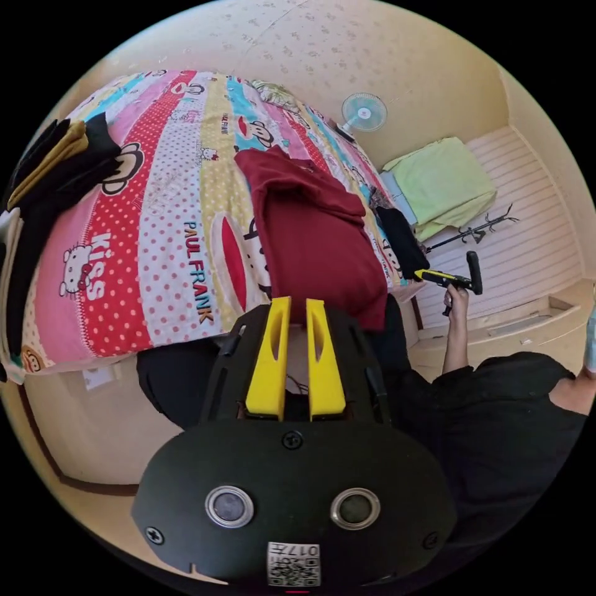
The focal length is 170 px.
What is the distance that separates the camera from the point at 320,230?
46.9cm

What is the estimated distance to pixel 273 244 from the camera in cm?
35.3

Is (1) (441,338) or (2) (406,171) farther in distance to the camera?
(1) (441,338)

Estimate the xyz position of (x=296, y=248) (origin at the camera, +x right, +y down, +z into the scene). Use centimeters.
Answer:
(-1.0, -13.0, 39.3)

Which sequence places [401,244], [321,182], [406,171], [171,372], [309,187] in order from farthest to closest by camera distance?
[406,171] > [401,244] > [321,182] > [309,187] > [171,372]

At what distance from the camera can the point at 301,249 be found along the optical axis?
40.2 centimetres

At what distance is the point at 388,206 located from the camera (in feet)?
3.050

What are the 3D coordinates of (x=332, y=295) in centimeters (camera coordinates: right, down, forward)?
(7.8, -2.2, 43.0)

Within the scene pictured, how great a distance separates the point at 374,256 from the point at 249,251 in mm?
471

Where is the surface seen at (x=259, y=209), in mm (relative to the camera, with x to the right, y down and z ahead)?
(-88, -203, 338)

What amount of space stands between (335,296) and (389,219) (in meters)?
0.666

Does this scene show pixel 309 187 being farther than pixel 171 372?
Yes

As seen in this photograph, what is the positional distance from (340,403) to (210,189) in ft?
1.418

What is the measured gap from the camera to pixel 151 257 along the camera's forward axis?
0.695 feet

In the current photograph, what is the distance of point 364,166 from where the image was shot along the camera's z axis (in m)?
1.036

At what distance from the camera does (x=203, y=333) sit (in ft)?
0.844

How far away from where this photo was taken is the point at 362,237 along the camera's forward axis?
1.984 feet

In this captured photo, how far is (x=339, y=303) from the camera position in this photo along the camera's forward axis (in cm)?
44.7

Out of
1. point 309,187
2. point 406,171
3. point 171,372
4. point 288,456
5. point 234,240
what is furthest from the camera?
point 406,171

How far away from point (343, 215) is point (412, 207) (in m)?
1.910

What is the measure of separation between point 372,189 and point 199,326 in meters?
1.164

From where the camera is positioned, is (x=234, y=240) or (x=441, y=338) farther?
(x=441, y=338)
